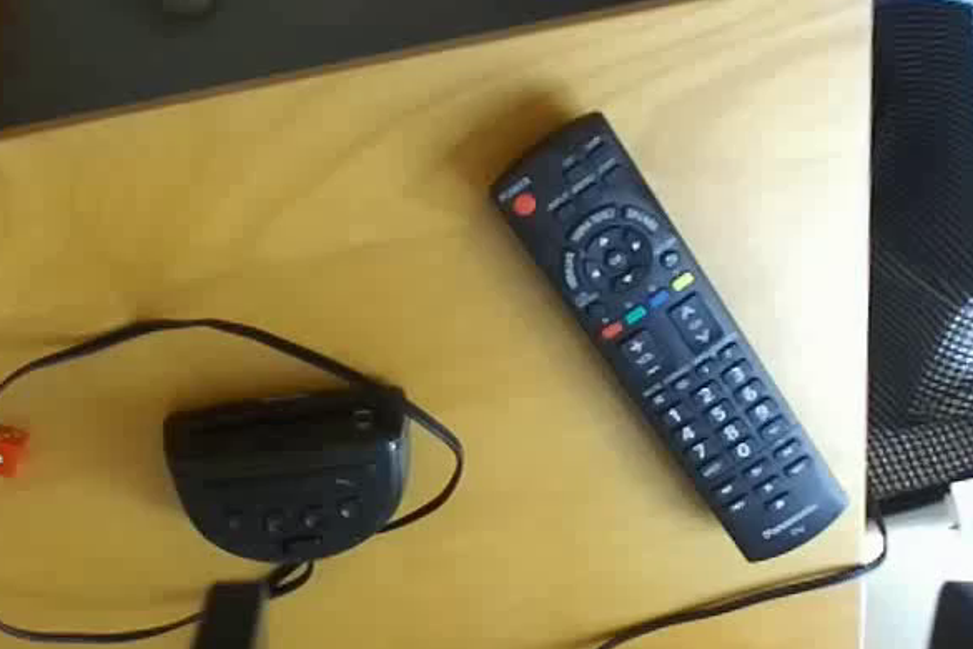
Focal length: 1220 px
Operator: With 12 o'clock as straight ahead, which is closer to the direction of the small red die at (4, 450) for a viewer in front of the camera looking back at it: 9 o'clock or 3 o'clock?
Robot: 3 o'clock
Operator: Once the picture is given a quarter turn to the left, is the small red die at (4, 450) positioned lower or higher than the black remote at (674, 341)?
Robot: lower
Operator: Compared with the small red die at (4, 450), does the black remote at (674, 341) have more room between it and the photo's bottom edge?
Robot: yes
